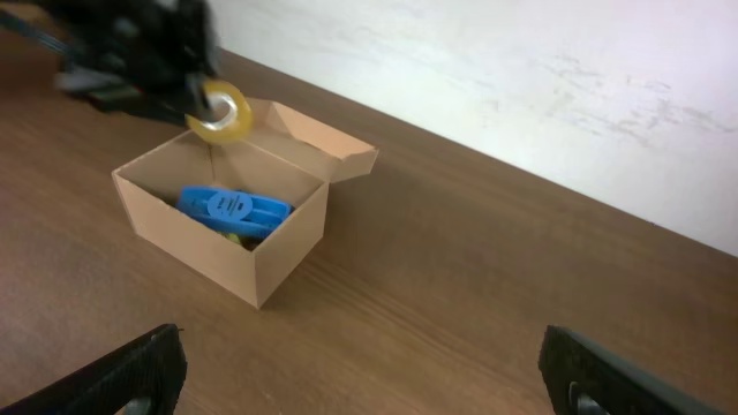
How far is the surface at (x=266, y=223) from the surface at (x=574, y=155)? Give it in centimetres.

Roughly 53 centimetres

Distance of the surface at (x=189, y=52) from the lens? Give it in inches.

Roughly 10 inches

